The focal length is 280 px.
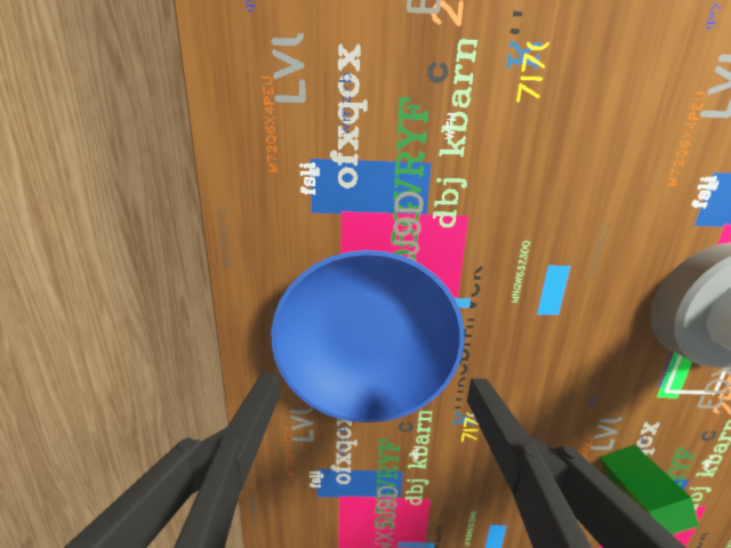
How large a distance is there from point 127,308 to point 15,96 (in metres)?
0.701

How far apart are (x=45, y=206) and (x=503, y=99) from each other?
1362 mm

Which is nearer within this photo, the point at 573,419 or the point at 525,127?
the point at 525,127

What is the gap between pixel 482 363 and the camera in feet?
0.730

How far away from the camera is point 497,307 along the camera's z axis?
209mm

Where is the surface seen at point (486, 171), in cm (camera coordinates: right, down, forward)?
(7.9, -6.7, 18.2)

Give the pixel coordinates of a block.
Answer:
(651, 489)

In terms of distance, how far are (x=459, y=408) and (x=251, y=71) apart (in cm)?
28.6

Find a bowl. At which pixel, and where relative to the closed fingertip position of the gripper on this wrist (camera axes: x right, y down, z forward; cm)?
(368, 336), offset (-0.3, -1.3, 6.4)

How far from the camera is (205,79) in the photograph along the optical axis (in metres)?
0.168

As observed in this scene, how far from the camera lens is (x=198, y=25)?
0.527 feet

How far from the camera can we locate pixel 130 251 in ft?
3.129

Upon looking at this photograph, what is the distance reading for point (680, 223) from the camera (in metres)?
0.191

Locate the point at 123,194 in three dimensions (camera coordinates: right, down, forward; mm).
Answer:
(-784, -257, 901)

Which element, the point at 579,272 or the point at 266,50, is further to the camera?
the point at 579,272

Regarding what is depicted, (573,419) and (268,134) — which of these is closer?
(268,134)

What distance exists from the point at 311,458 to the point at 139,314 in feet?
3.591

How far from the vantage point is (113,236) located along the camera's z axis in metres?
0.940

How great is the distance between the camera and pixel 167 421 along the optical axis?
1.154 meters
